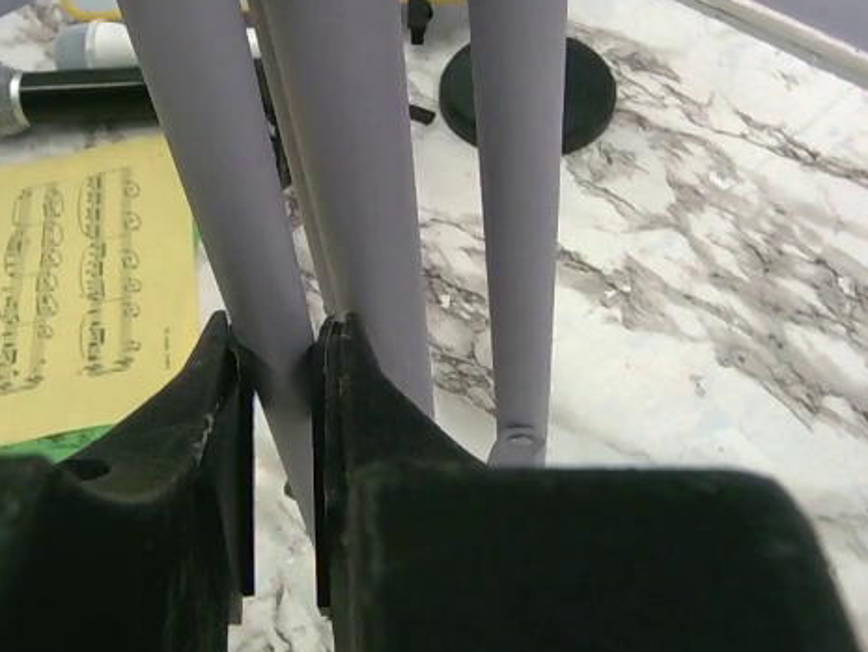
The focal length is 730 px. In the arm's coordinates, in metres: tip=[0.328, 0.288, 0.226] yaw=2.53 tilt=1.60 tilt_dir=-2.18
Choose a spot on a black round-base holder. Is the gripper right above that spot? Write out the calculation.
Black round-base holder: pixel (588, 111)
Where the gripper would land: (367, 613)
Error right in the image ≈ 0.150 m
Error up in the image ≈ 0.272 m
Image right, in the arm's axes = (cos(yaw), sin(yaw)) = (cos(2.53), sin(2.53)) = (-0.819, 0.574)
Image up, in the arm's axes = (-sin(yaw), cos(yaw)) = (-0.574, -0.819)
Move = error right · image right + error up · image up = 0.150 · (-0.819, 0.574) + 0.272 · (-0.574, -0.819) = (-0.279, -0.137) m
New position = tip + move = (0.328, 0.288) + (-0.279, -0.137) = (0.049, 0.151) m
Distance to move = √((-0.279)² + (-0.137)²) = 0.311 m
Lined up (within 0.02 m)? 0.311 ≥ 0.02, so no
